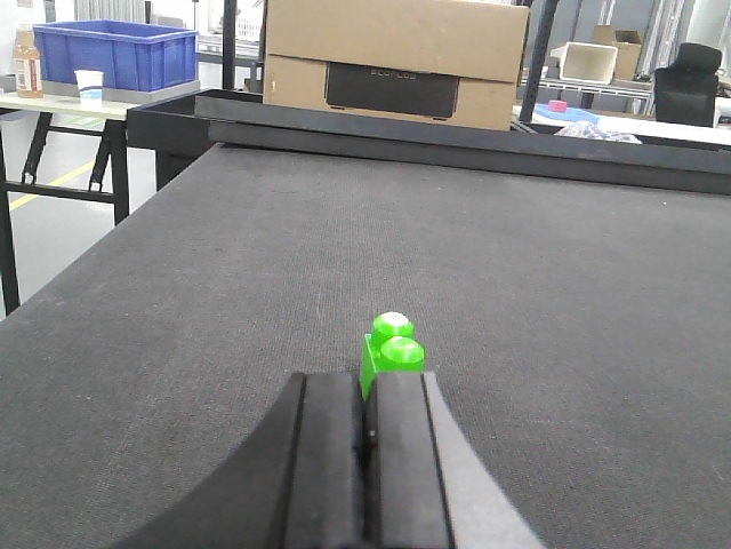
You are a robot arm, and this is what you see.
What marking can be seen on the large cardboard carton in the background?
The carton bears a dark rectangular panel with a line of small pale lettering across its top.
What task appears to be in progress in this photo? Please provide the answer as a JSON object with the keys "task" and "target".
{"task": "approaching an object on a table, apparently to grasp it", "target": "small bright green block"}
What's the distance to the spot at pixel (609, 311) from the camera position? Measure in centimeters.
54.4
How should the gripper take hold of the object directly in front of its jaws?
The gripper should open its jaws, align them with opposite flat sides of the object, and close gently while keeping clear of the rounded studs.
